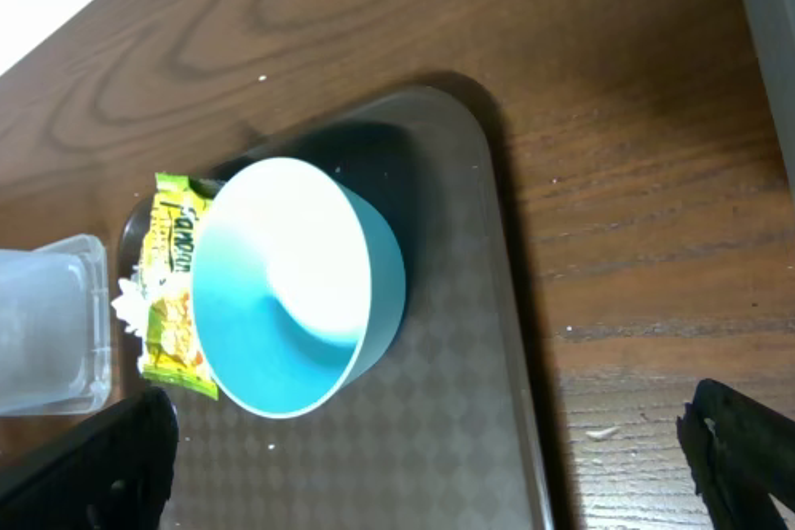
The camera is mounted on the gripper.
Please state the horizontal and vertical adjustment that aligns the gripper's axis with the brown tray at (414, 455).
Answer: left by 0.4 cm, then down by 12.6 cm
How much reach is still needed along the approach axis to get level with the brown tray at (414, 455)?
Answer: 11.1 cm
